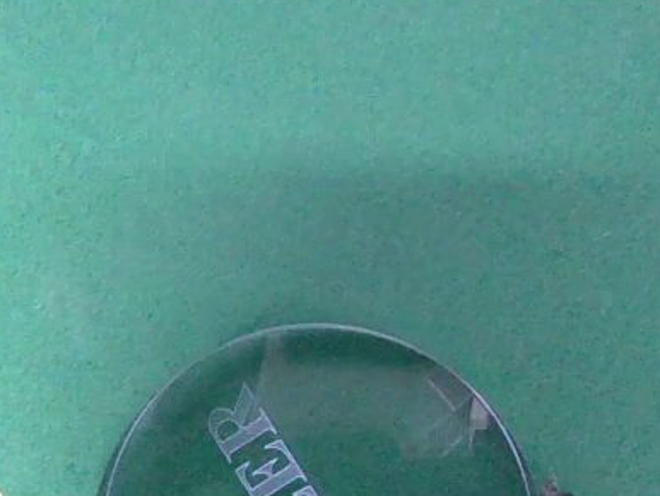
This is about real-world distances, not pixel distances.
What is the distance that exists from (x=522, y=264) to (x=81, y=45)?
7.1 cm

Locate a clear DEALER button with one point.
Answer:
(315, 495)

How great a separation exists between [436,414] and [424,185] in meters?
0.032

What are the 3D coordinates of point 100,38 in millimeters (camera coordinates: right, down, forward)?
(-34, -30, 99)

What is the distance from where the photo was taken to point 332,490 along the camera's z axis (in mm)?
91

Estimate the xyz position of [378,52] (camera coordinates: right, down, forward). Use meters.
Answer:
(0.007, -0.027, 0.097)

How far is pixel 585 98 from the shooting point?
96mm

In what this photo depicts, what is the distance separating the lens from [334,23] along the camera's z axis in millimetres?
98

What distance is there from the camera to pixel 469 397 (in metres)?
0.094

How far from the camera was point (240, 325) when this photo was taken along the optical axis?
9.7 centimetres

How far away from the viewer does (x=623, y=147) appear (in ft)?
0.312

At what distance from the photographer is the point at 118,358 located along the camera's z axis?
9.7 centimetres

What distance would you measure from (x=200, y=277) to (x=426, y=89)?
0.042 metres

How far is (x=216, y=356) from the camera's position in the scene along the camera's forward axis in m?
0.094
